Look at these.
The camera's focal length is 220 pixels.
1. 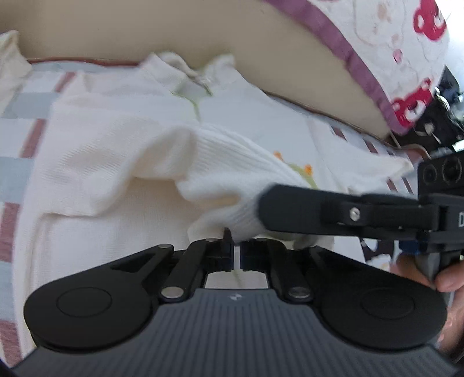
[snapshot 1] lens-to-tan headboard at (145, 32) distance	29 centimeters
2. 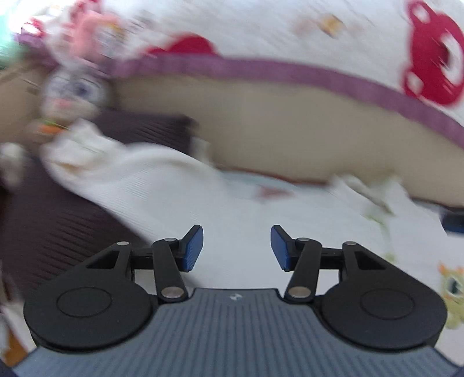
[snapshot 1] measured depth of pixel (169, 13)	27 centimeters
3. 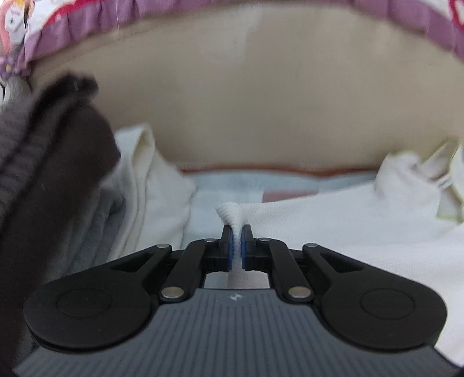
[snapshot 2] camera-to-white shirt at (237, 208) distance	42 centimeters
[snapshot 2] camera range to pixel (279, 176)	51 centimeters
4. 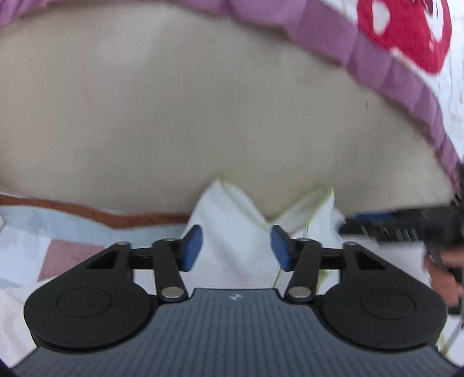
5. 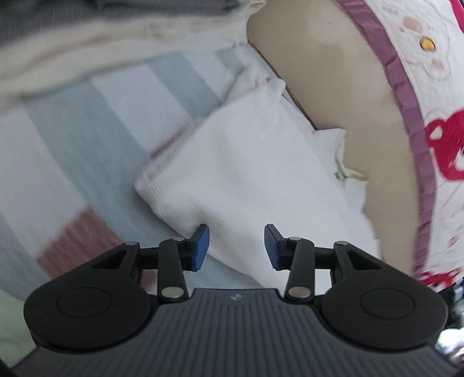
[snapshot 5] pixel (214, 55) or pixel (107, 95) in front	Pixel (107, 95)
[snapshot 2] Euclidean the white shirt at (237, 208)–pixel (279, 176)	15 centimeters
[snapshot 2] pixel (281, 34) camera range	33 centimeters
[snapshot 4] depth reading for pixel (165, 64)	14 centimeters
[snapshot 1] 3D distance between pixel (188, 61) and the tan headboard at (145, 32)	11 centimeters
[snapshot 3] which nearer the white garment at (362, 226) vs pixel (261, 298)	Pixel (261, 298)
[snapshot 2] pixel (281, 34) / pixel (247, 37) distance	7 centimeters
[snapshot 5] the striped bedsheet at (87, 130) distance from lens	13 centimeters
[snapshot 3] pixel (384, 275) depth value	6 centimeters
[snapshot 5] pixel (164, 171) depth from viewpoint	15 centimeters
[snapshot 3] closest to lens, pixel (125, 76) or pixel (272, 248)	Pixel (272, 248)
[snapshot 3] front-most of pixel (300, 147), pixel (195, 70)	Pixel (195, 70)
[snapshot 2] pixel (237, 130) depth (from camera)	48 centimeters
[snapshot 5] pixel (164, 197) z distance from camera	15 centimeters
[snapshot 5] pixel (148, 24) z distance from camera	16 centimeters
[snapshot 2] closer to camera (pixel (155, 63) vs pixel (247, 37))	Pixel (247, 37)
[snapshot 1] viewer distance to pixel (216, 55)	37 centimeters
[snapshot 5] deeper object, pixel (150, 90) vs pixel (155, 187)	Pixel (150, 90)
